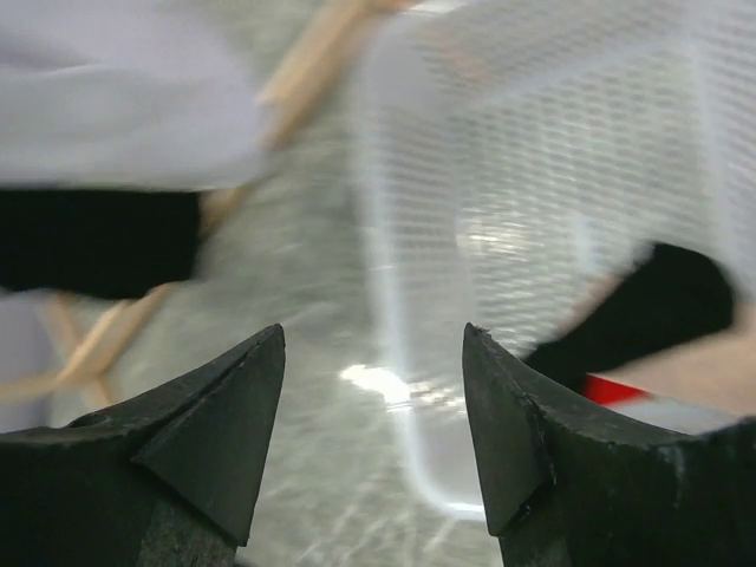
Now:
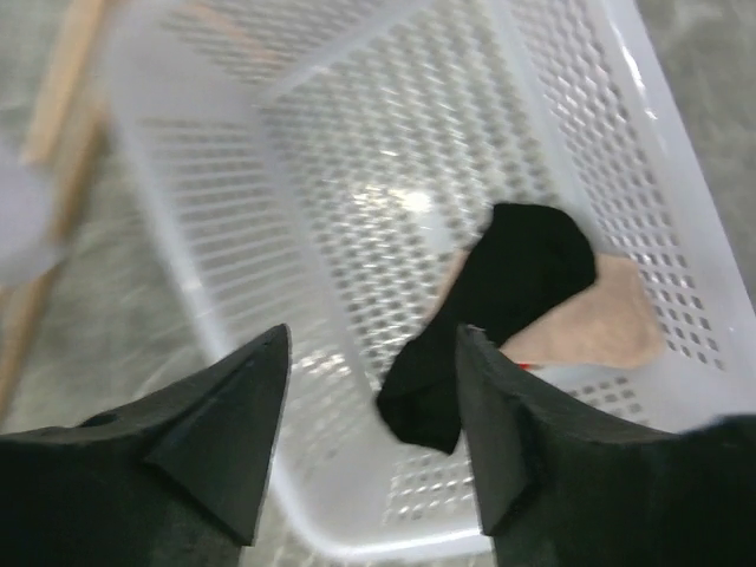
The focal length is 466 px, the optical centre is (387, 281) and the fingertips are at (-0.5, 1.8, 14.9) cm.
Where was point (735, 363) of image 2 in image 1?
out of view
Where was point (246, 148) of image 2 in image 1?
[434, 145]
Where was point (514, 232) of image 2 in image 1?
[660, 269]
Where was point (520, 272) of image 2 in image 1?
[658, 305]
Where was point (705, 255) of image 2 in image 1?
out of view
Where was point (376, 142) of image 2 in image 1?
[541, 164]
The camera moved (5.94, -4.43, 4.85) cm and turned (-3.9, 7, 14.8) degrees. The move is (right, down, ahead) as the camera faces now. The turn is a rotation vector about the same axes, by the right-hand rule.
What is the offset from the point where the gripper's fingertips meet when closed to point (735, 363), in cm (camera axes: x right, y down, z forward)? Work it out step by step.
In image 1: out of view, so can't triangulate
Estimated depth ≈ 20.5 cm
Right of the camera ≈ 15.5 cm
Down from the camera ≈ 3.7 cm
Offset = (right, down, depth) − fingertips = (15.5, 3.7, 20.5) − (-0.5, 1.8, 14.9) = (16.0, 1.9, 5.6) cm
Would closing now pinch that exact spot? no
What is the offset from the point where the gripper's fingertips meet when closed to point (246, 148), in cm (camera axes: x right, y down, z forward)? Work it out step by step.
In image 1: (434, 145)
Lens distortion: small
With the camera's turn undone = (434, 145) rotated by (3.9, -7, -14.8) degrees = (337, 110)
Disparity in x = 337 − 246 = 91 px
Pixels from centre = 337 − 387 = -50 px
Depth = (focal length × move right − pixels from centre × move ahead) / disparity = (466 × 5.94 − (-50) × 4.85) / 91 = (2768.04 − (-242.5)) / 91 = 3010.54 / 91 = 33.1 cm
Right of the camera = (x − centre x) × depth / focal length = (246 − 387) × 33.1 / 466 = -10.0 cm
Down from the camera = (y − centre y) × depth / focal length = (148 − 281) × 33.1 / 466 = -9.4 cm
Offset = (right, down, depth) − fingertips = (-10.0, -9.4, 33.1) − (-0.5, 1.8, 14.9) = (-9.5, -11.2, 18.2) cm
Would closing now pinch that exact spot? no
